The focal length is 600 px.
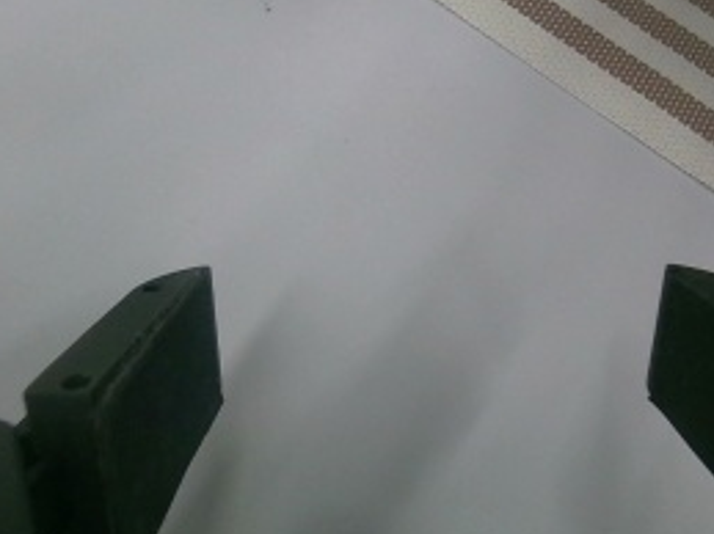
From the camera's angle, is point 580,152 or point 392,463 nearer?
point 392,463

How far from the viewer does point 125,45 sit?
14.8 cm

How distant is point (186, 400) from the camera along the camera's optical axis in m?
0.085

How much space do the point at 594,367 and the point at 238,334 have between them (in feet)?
0.266

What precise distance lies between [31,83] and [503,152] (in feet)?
0.377

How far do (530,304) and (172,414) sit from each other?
0.090 m

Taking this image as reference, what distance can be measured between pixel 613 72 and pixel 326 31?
0.271 feet

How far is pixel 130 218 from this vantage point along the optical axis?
133 mm

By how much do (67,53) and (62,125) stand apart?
2.0cm

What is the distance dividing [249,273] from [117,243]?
0.029 m

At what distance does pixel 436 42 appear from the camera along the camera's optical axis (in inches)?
6.41

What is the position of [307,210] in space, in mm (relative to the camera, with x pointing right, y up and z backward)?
(-11, 13, -140)

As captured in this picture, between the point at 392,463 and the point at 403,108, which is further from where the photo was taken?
the point at 403,108

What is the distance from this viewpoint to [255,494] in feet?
0.386

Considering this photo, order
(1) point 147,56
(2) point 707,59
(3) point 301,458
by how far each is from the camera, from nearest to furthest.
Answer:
(3) point 301,458 → (1) point 147,56 → (2) point 707,59

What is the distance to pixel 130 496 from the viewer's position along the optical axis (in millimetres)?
70

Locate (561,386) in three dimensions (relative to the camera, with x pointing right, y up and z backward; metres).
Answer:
(0.046, -0.027, -0.134)

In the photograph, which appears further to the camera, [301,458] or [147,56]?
[147,56]

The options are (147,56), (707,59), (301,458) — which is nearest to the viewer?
(301,458)

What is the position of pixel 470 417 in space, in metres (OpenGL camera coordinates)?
(0.025, -0.033, -0.129)

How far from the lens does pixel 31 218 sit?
0.130 metres

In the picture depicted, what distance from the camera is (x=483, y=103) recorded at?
15.8cm

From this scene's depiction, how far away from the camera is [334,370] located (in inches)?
5.05
